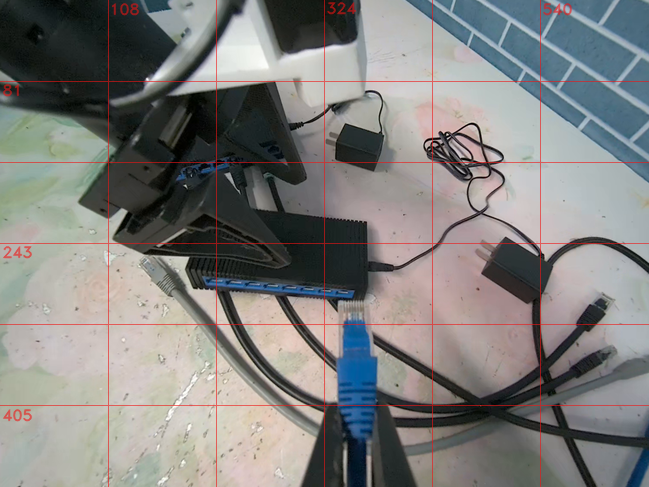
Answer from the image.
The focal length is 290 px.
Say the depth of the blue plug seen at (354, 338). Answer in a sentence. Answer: The blue plug seen at (354, 338) has a depth from the camera of 9.7 centimeters.
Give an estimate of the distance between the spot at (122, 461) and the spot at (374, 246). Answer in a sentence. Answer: Measured point to point, the spot at (122, 461) and the spot at (374, 246) are 24.4 centimeters apart.
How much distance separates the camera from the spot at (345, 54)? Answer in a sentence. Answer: The camera sees the spot at (345, 54) at a depth of 10.7 centimeters.
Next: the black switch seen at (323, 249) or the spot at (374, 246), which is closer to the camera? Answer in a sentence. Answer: Between the black switch seen at (323, 249) and the spot at (374, 246), the lens is nearest to the black switch seen at (323, 249).
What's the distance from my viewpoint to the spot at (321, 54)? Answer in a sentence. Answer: The spot at (321, 54) has a depth from the camera of 10.8 centimeters.
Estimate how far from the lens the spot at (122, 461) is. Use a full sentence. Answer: The distance between the camera and the spot at (122, 461) comes out to 20.7 centimeters.
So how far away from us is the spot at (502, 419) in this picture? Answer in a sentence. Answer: Along the camera's viewing axis, the spot at (502, 419) is 20.8 centimeters out.
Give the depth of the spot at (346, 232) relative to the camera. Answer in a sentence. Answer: Looking through the camera, the spot at (346, 232) is about 26.1 centimeters away.
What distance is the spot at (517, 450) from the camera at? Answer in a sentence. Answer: From where the picture was taken, the spot at (517, 450) is about 20.1 centimeters away.
